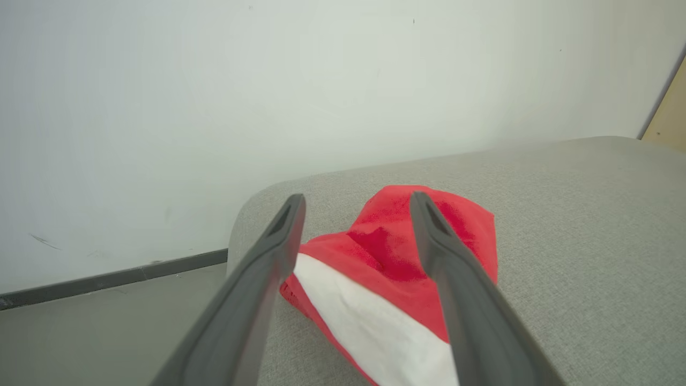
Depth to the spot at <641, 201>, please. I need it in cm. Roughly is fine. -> 38 centimeters
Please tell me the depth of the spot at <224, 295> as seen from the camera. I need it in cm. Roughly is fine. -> 7 centimeters
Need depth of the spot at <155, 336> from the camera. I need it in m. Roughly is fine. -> 0.59 meters
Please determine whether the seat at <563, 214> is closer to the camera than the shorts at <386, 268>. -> nope
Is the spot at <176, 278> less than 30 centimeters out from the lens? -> nope
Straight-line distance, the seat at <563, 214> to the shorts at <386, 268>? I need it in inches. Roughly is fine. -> 12 inches
